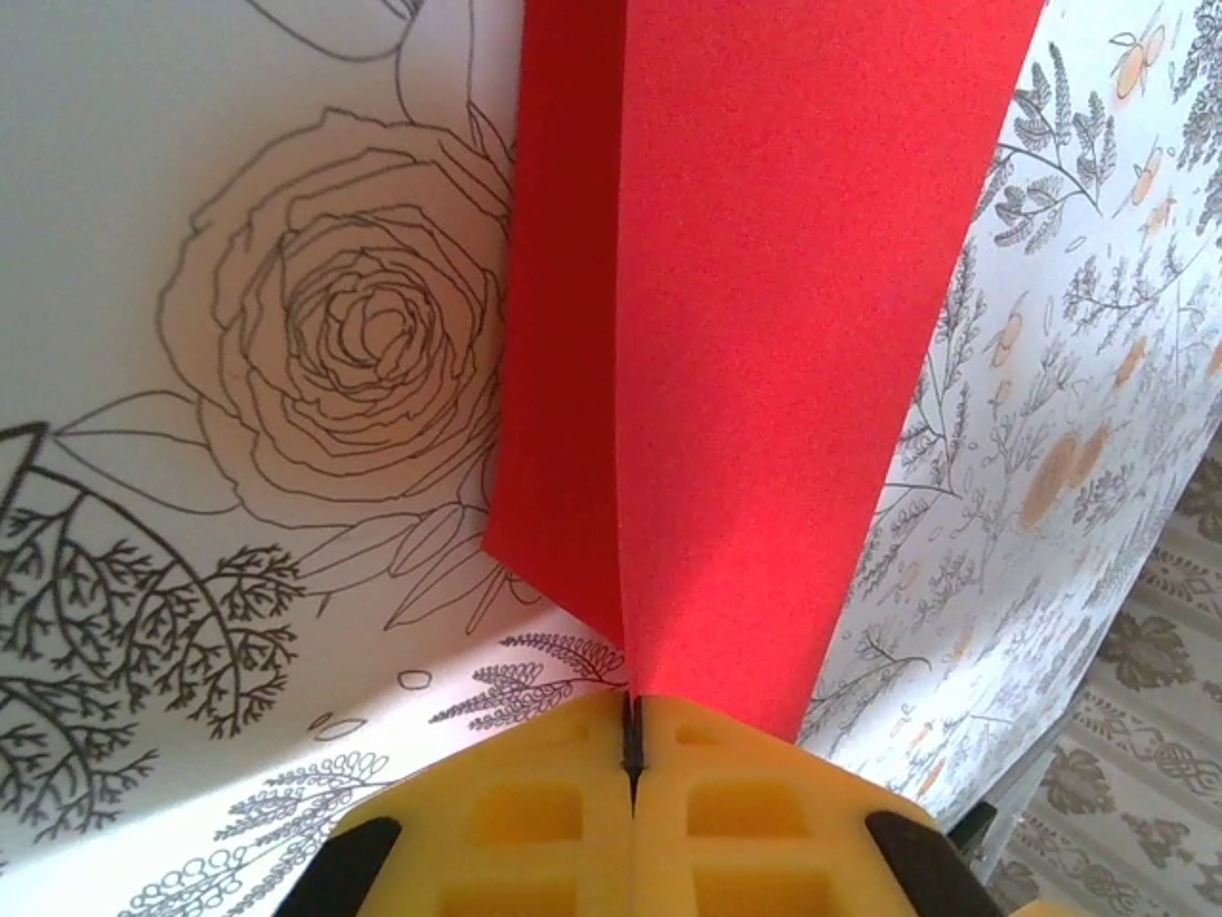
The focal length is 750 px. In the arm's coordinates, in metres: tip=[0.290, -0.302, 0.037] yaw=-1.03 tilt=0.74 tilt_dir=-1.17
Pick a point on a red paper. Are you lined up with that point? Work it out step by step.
Red paper: at (749, 176)
Spot straight below the gripper: (530, 642)
Gap right in the picture ≈ 0.036 m
Gap up in the picture ≈ 0.059 m
Picture right, in the arm's axes = (cos(yaw), sin(yaw)) = (cos(-1.03), sin(-1.03)) = (0.515, -0.857)
Picture up, in the arm's axes = (-sin(yaw), cos(yaw)) = (0.857, 0.515)
Move = gap right × picture right + gap up × picture up = 0.036 × (0.515, -0.857) + 0.059 × (0.857, 0.515) = (0.069, 0.000) m
Target = tip + move = (0.290, -0.302) + (0.069, 0.000) = (0.359, -0.302) m
Length of the move = √(0.069² + 0.000²) = 0.069 m
Lined up (within 0.02 m)? 0.069 ≥ 0.02, so no
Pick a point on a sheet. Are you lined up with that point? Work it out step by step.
Sheet: at (260, 621)
Spot straight below the gripper: (530, 642)
Gap right in the picture ≈ -0.032 m
Gap up in the picture ≈ 0.024 m
Picture right, in the arm's axes = (cos(yaw), sin(yaw)) = (cos(-1.03), sin(-1.03)) = (0.515, -0.857)
Picture up, in the arm's axes = (-sin(yaw), cos(yaw)) = (0.857, 0.515)
Move = gap right × picture right + gap up × picture up = -0.032 × (0.515, -0.857) + 0.024 × (0.857, 0.515) = (0.004, 0.040) m
Target = tip + move = (0.290, -0.302) + (0.004, 0.040) = (0.294, -0.262) m
Length of the move = √(0.004² + 0.040²) = 0.040 m
Lined up (within 0.02 m)? 0.040 ≥ 0.02, so no
